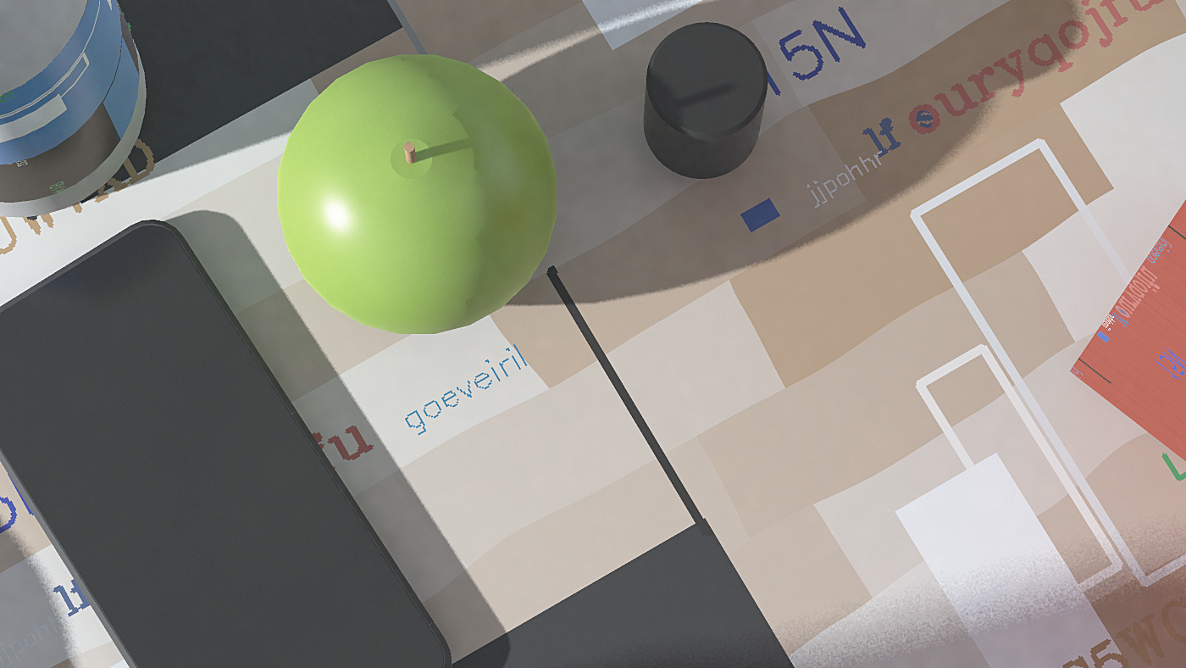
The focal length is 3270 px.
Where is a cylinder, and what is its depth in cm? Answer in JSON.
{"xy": [704, 100], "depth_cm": 83.1}
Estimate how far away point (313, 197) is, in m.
0.807
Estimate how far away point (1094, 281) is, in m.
0.862
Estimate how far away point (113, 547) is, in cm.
83.6
